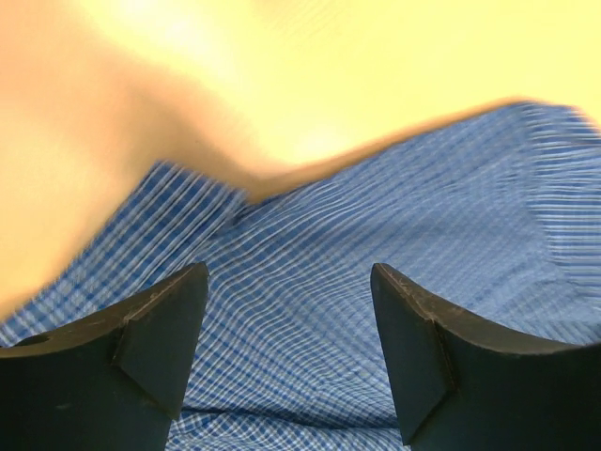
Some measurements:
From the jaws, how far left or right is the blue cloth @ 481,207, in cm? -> 12.7 cm right.
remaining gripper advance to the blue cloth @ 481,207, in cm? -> 8.7 cm.
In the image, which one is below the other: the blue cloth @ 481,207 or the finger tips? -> The finger tips.
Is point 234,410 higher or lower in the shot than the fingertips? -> Lower.
